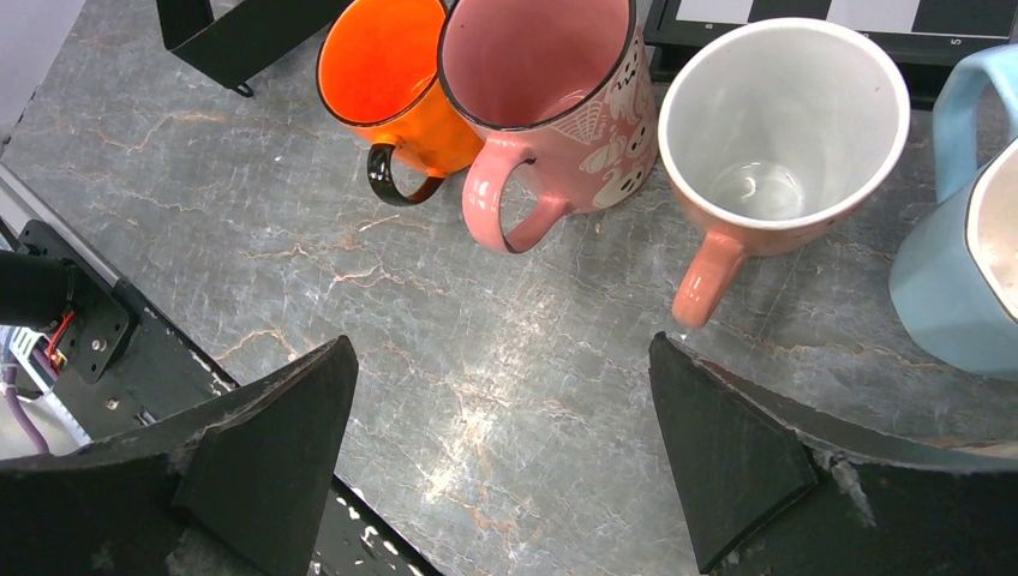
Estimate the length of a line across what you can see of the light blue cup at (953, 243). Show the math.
Physical size: about 11.2 cm
Opposite edges: (953, 71), (953, 365)
Size in the image = 365 - 71 = 294 px
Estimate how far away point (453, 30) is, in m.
0.229
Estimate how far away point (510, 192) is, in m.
0.335
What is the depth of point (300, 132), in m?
0.411
